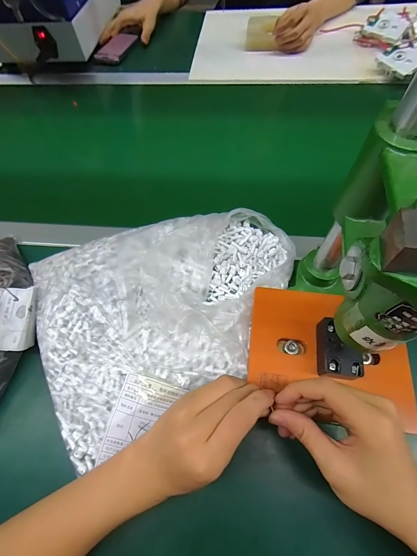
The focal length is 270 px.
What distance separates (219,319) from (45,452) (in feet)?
0.838

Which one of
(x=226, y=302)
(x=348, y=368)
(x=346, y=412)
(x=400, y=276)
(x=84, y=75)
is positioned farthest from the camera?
(x=84, y=75)

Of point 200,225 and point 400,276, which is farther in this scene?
point 200,225

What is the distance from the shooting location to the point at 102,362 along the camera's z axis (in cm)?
31.8

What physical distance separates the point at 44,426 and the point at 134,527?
15.4 centimetres

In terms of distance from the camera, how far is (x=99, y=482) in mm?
243

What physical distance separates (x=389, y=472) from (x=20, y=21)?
2.882 feet

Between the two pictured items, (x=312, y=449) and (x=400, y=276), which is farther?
(x=312, y=449)

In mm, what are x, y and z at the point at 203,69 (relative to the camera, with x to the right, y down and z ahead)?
(-10, -480, 632)

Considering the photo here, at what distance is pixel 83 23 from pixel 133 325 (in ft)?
2.283

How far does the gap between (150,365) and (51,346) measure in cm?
11.4

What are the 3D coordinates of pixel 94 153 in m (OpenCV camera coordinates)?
(-0.353, -0.384, 0.849)

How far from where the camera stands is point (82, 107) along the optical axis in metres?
0.731

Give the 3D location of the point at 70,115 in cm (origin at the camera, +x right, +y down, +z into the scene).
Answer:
(-37.3, -43.8, 73.9)

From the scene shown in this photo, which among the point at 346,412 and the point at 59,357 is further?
the point at 59,357

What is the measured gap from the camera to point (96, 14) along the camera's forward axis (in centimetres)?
65.5

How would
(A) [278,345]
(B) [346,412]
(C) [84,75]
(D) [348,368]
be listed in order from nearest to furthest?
(B) [346,412] < (D) [348,368] < (A) [278,345] < (C) [84,75]

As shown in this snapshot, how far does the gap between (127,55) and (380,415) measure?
860mm

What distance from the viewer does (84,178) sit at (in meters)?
0.903

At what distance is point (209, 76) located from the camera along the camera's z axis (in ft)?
2.058

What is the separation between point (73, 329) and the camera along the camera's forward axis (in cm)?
31.0

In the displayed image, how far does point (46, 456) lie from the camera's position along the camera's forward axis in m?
0.317

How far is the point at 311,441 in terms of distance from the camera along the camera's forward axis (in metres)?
0.210
